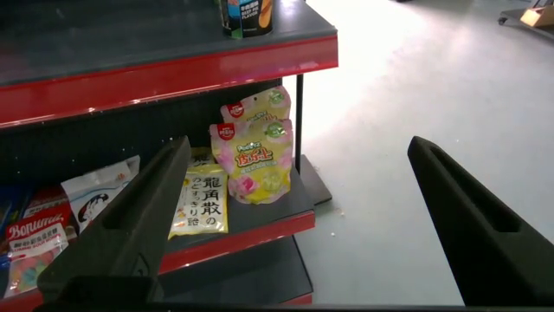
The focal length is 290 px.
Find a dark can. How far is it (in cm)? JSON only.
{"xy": [247, 18], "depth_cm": 33.7}
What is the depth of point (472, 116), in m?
1.803
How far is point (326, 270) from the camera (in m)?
1.132
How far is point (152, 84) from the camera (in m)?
0.331
